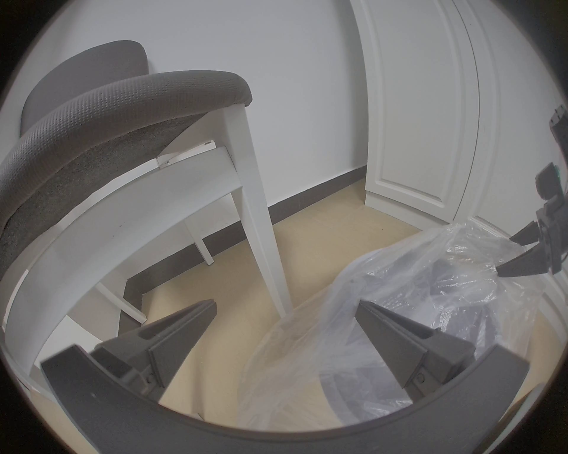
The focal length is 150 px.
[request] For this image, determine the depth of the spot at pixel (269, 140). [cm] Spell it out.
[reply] fifty-two centimetres
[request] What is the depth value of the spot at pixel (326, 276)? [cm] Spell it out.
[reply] forty-four centimetres
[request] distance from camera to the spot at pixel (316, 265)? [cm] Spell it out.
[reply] forty-eight centimetres
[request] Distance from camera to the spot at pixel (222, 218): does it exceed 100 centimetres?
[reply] nope
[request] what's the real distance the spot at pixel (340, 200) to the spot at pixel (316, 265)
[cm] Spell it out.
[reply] forty-six centimetres
